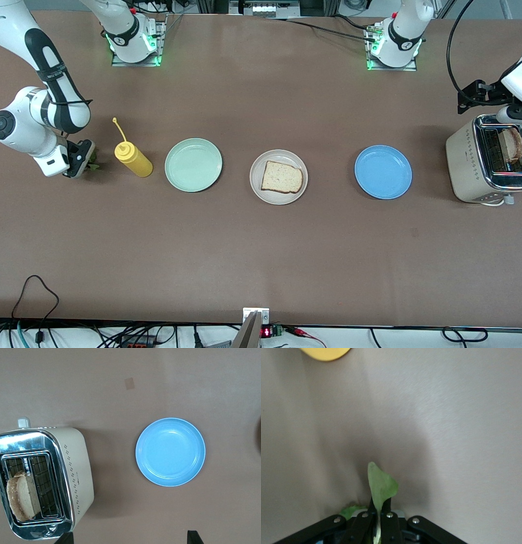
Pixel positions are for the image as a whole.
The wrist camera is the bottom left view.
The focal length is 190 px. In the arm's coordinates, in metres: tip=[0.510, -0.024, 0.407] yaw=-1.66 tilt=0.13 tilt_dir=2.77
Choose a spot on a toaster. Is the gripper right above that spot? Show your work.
Toaster: at (78, 474)
Where the gripper would land: (145, 454)
Offset right in the picture ~ -0.161 m
Offset up in the picture ~ -0.030 m
Picture right, in the arm's axes = (cos(yaw), sin(yaw)) = (cos(-1.66), sin(-1.66)) = (-0.089, -0.996)
Picture up, in the arm's axes = (-sin(yaw), cos(yaw)) = (0.996, -0.089)
Move = offset right * picture right + offset up * picture up = -0.161 * (-0.089, -0.996) + (-0.030) * (0.996, -0.089) = (-0.016, 0.163) m
Target = tip + move = (0.510, -0.024) + (-0.016, 0.163) = (0.494, 0.139) m
Distance to move = sqrt((-0.016)**2 + 0.163**2) = 0.164 m
Lined up (within 0.02 m)? 0.164 >= 0.02, so no
